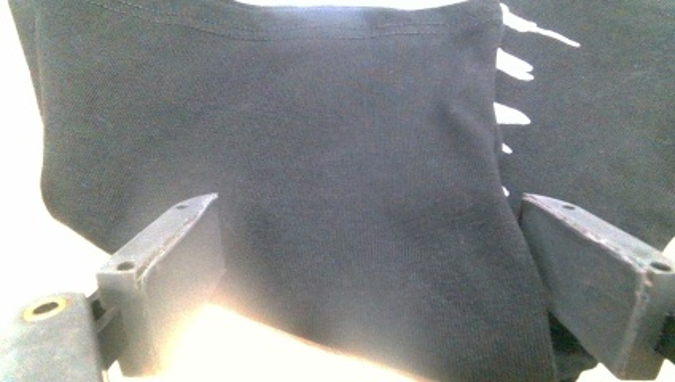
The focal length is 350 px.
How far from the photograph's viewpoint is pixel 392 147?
9.9 cm

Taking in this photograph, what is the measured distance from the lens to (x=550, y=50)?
5.47 inches

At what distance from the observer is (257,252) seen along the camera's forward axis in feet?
0.28

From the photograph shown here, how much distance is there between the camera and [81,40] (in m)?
0.13

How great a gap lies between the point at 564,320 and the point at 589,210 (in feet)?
0.10

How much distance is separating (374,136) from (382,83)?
0.083 feet

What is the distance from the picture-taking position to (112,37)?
0.430 ft

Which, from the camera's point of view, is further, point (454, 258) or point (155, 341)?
point (454, 258)

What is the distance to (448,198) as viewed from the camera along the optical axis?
0.294 feet

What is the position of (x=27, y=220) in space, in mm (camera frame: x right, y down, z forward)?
(-98, 10, 109)

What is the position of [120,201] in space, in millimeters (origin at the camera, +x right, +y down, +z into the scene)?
(-59, 3, 93)

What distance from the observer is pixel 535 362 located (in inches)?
2.82

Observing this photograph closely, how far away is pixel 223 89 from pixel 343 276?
0.247 feet

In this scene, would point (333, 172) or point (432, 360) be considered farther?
point (333, 172)

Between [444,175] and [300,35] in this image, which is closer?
[444,175]

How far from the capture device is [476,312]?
7.6 cm

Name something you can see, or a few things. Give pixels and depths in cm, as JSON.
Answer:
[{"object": "dark cloth", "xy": [343, 120], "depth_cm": 10.6}]

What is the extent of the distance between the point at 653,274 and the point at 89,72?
160 mm
